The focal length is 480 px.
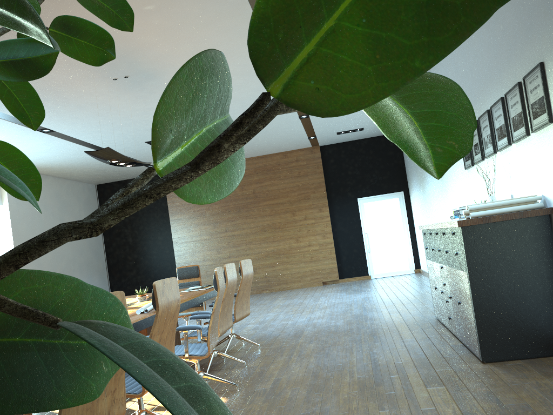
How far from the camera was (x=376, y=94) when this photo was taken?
31cm

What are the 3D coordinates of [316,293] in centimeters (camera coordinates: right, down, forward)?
(92, 148, 1109)

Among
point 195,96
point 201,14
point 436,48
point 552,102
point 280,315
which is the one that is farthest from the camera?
point 280,315

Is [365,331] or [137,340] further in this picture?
[365,331]

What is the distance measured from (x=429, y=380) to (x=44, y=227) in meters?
10.1

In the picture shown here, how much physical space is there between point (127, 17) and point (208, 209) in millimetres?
11793

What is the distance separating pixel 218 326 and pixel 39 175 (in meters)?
4.03

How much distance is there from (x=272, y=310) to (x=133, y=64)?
204 inches

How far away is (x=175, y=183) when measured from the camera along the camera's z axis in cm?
33

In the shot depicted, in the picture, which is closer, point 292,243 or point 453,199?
point 453,199

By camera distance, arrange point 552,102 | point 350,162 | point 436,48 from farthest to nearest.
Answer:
point 350,162 > point 552,102 > point 436,48

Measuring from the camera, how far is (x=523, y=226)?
4018mm

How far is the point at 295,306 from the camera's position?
9364 mm

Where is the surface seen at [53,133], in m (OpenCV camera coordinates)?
(-3.87, -1.67, 8.31)

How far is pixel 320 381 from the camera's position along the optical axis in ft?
13.8

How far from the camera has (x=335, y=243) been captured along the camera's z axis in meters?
12.8

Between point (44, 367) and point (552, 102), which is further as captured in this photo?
point (552, 102)

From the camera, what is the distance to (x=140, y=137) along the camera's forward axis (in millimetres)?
9393

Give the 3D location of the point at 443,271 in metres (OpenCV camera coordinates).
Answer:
(1.82, 0.46, 5.24)

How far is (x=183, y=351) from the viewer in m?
4.28

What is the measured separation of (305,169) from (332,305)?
4984mm

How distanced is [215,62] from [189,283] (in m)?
7.36

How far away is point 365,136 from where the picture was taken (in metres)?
12.5
